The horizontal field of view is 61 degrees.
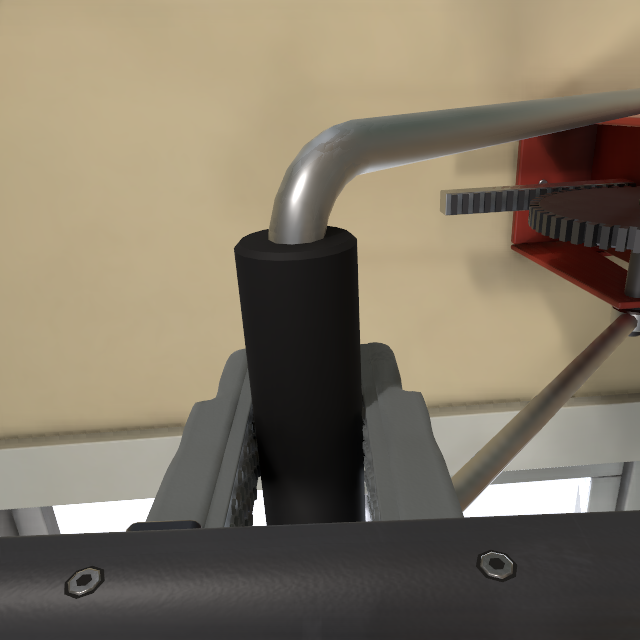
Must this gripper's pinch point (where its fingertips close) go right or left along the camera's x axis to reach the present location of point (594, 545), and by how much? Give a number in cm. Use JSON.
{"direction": "right", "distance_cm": 3.7}

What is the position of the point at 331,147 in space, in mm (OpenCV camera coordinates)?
(2, -35, 111)

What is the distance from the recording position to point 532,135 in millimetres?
178

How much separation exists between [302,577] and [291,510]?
2.46 inches

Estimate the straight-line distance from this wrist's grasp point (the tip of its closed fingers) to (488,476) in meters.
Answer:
0.096

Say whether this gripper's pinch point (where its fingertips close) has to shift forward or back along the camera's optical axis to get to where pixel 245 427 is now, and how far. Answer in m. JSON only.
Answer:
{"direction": "back", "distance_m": 0.042}

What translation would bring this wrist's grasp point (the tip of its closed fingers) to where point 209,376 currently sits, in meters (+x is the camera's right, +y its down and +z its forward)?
(-0.101, 0.036, 0.347)

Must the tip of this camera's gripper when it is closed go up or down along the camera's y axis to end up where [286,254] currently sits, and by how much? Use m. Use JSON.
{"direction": "up", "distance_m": 0.029}

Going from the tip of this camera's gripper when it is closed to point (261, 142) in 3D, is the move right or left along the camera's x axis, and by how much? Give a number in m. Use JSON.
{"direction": "left", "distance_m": 0.044}

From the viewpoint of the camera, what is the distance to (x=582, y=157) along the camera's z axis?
1.453ft

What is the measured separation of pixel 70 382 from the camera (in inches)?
19.91

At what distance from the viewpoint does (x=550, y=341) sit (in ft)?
1.685

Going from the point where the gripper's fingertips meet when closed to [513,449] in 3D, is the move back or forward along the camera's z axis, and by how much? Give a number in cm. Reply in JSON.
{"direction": "forward", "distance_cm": 6.5}

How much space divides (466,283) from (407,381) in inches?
4.26

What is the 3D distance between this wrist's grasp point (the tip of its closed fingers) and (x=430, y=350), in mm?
364

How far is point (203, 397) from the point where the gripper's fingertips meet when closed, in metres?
0.376

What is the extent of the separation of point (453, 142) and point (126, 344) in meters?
0.416

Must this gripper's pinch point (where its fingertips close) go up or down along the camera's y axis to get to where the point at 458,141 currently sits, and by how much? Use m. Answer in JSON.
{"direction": "up", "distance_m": 0.063}

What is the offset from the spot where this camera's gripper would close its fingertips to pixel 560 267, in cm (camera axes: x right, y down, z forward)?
(18.1, -5.6, 24.4)

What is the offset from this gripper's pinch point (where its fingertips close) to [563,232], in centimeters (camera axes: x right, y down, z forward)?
(13.9, -6.5, 14.3)
